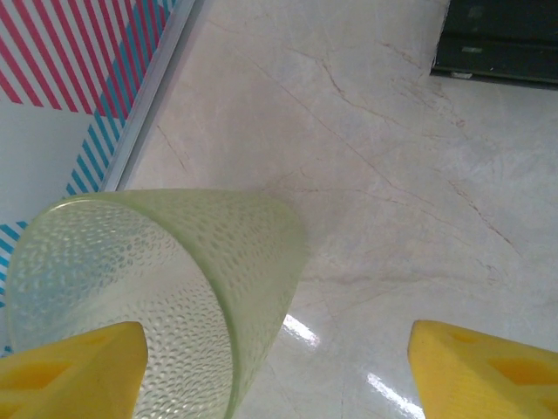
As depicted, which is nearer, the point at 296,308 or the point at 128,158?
the point at 296,308

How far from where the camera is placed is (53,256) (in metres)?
0.099

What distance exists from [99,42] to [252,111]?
112mm

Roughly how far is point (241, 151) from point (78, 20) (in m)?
0.120

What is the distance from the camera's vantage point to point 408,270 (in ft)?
0.568

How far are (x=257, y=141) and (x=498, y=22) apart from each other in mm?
118

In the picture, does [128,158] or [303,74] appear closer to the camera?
[303,74]

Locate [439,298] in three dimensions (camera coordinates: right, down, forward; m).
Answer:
(0.083, 0.044, 0.170)

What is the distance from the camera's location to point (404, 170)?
0.168 meters

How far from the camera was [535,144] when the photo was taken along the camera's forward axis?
14.9 centimetres

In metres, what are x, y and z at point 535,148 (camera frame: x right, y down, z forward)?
(0.115, -0.027, 0.149)

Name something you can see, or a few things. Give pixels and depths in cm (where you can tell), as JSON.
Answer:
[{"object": "pale green cup", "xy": [174, 279]}, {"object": "wall", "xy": [61, 87], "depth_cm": 20.7}]

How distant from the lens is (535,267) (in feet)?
0.509

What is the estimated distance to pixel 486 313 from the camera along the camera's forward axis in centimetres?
16.4

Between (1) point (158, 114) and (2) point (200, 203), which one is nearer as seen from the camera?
(2) point (200, 203)

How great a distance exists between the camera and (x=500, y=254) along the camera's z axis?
0.522ft

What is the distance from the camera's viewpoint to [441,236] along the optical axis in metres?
0.166

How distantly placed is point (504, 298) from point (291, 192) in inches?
4.54
